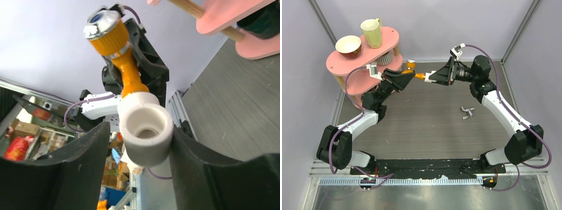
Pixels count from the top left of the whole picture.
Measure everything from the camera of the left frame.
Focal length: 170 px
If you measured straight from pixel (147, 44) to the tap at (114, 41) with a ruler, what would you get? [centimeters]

The distance is about 11 cm.

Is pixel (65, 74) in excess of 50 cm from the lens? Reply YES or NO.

YES

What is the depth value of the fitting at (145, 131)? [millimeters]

133 mm from the camera.

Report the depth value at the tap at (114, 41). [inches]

Around 6 in.

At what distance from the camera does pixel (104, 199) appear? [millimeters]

It's 2236 mm away.

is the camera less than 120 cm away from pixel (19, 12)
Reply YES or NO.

YES

